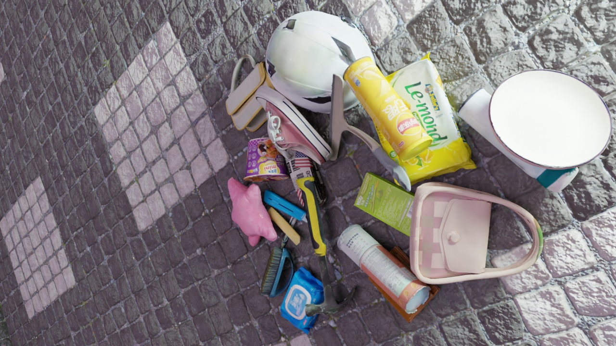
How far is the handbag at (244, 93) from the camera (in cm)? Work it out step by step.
Endpoints: (252, 57), (236, 129)
Real size ≈ 19.3 cm
Size in pixels = √((252 - 236)² + (129 - 57)²) = 74 px
Focal length ≈ 440 px
Depth = focal length × real size / size in pixels = 440 × 19.3 / 74 = 114.8 cm
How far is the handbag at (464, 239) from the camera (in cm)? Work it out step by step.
Endpoints: (410, 233), (542, 233)
Real size ≈ 25.2 cm
Size in pixels = 542 - 410 = 132 px
Depth = focal length × real size / size in pixels = 440 × 25.2 / 132 = 84.0 cm
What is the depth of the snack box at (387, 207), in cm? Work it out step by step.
Endpoints: (360, 187), (411, 215)
Real size ≈ 12.7 cm
Size in pixels = √((411 - 360)² + (215 - 187)²) = 58 px
Depth = focal length × real size / size in pixels = 440 × 12.7 / 58 = 96.3 cm
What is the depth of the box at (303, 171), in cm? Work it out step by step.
Endpoints: (302, 153), (319, 205)
Real size ≈ 13.4 cm
Size in pixels = √((319 - 302)² + (205 - 153)²) = 55 px
Depth = focal length × real size / size in pixels = 440 × 13.4 / 55 = 107.2 cm
